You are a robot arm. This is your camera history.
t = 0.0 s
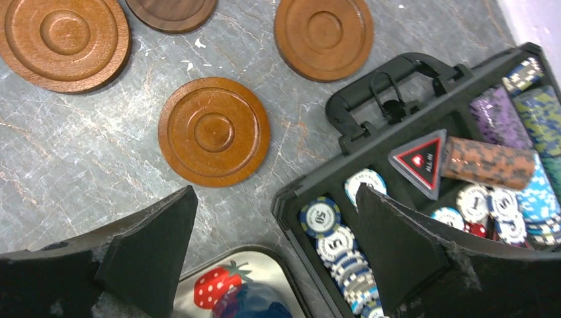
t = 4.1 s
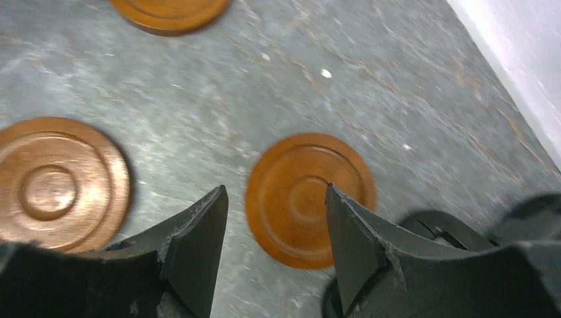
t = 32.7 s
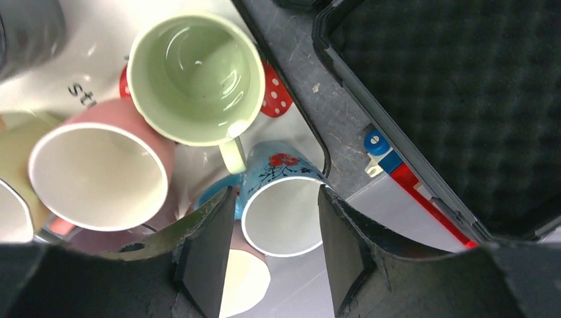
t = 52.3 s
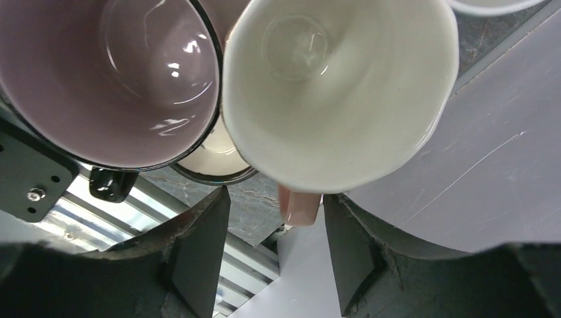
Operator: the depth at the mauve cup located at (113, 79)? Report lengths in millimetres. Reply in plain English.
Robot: 184 millimeters, roughly.
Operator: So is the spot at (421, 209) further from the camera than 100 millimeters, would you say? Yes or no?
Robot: Yes.
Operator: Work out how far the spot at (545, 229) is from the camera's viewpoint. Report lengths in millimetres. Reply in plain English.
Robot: Maybe 156 millimeters.
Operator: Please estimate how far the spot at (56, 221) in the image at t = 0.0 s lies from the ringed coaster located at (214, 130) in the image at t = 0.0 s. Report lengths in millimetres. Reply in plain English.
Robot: They're about 172 millimeters apart.
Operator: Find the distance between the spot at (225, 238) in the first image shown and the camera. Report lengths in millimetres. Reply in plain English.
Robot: The spot at (225, 238) in the first image shown sits about 298 millimeters away.
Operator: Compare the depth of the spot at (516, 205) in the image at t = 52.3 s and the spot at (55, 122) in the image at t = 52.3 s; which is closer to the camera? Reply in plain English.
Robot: Pretty sure it's the spot at (55, 122) in the image at t = 52.3 s.
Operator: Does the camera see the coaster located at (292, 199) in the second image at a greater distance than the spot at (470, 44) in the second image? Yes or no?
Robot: No.
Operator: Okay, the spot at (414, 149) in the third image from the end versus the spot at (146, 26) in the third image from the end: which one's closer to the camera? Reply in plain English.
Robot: Pretty sure it's the spot at (146, 26) in the third image from the end.
